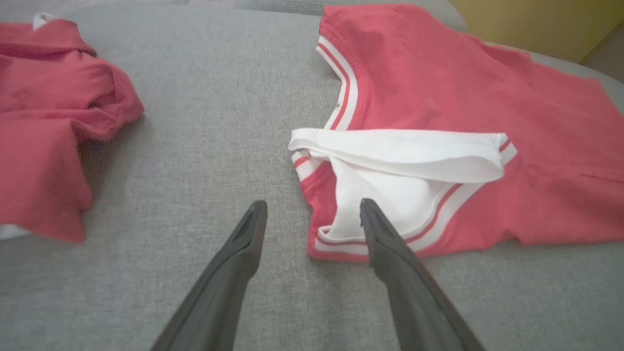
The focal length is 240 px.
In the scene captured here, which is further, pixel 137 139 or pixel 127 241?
pixel 137 139

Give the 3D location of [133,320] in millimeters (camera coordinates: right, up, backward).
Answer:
(-83, -63, -108)

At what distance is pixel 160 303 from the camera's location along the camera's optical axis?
0.369ft

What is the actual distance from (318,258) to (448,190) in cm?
9.4

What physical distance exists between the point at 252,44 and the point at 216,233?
0.676ft

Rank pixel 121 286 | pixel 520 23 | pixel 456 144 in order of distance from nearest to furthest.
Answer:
1. pixel 121 286
2. pixel 456 144
3. pixel 520 23

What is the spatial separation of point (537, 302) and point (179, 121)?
26.9 centimetres

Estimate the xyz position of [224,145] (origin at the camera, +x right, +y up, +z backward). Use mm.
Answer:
(-60, 28, -162)

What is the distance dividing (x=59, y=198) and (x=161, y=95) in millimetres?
108

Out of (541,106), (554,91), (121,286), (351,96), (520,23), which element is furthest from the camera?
(520,23)

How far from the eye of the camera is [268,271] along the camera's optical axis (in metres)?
0.13

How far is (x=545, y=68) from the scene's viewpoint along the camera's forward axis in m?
0.28

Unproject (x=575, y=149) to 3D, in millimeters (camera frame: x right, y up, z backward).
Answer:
(249, 35, -214)

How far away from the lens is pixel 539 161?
19.0 cm

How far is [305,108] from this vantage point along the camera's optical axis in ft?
0.64

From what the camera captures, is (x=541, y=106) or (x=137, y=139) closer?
(x=137, y=139)

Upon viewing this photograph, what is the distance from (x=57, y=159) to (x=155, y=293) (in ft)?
0.25

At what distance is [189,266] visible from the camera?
0.401 feet

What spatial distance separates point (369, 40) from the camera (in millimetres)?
192

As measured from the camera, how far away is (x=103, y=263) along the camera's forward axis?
116 millimetres

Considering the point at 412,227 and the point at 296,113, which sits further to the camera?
the point at 296,113

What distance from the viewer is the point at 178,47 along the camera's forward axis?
22.5cm

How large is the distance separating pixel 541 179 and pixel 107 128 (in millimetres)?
291
